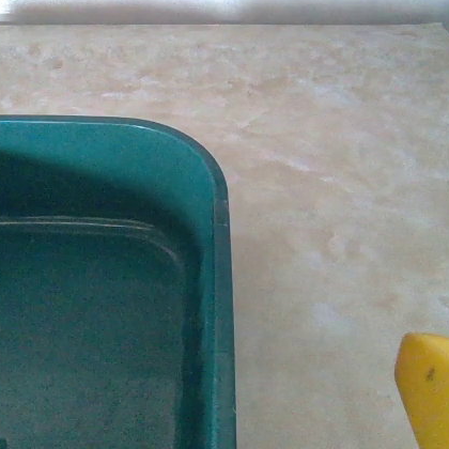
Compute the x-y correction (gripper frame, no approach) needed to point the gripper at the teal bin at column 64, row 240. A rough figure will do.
7 cm left / 4 cm down
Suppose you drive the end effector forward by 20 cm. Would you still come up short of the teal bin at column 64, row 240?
no
